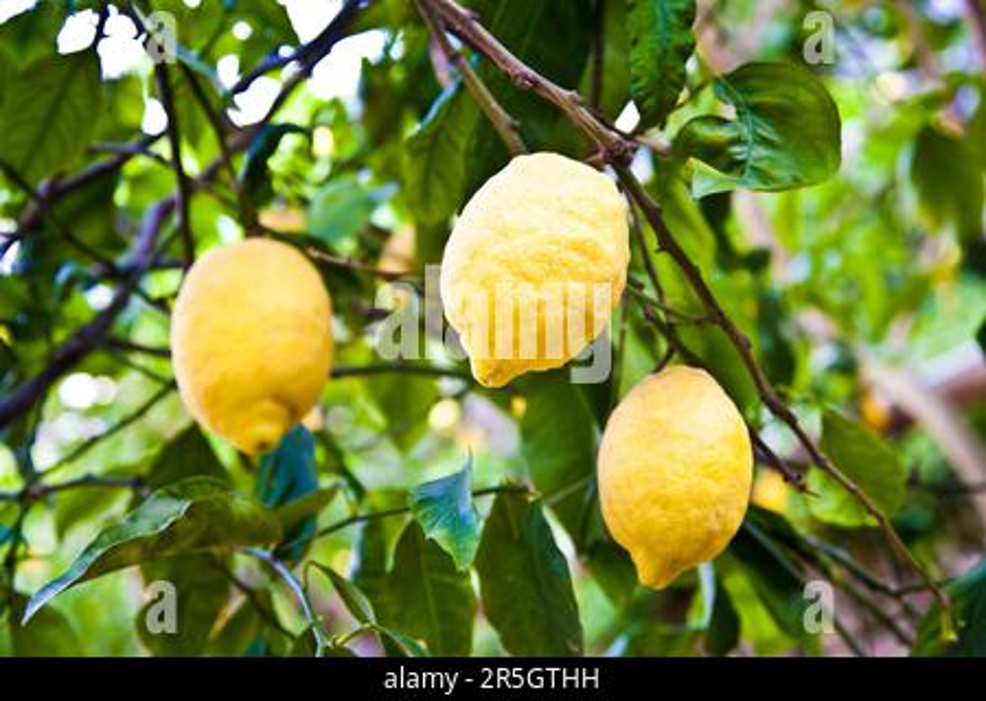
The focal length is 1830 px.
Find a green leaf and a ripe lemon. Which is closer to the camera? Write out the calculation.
Green leaf: pixel (169, 533), depth ~ 77.3 cm
Ripe lemon: pixel (535, 266), depth ~ 67.3 cm
Comparison: 67.3 < 77.3
Closer to the camera: ripe lemon
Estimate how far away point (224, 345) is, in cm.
77.5
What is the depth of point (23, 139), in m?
0.933
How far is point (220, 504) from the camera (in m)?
0.800
